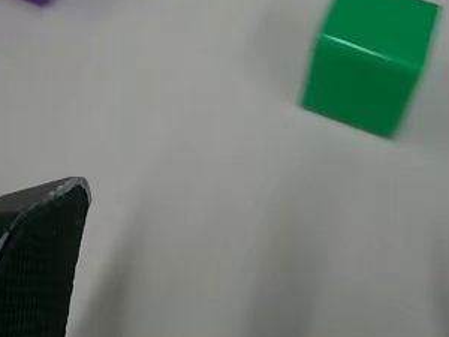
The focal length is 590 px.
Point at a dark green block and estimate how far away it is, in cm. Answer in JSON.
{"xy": [370, 56], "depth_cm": 14.7}
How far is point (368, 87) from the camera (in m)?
0.15
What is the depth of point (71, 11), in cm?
18.8
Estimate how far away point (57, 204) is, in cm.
8.8
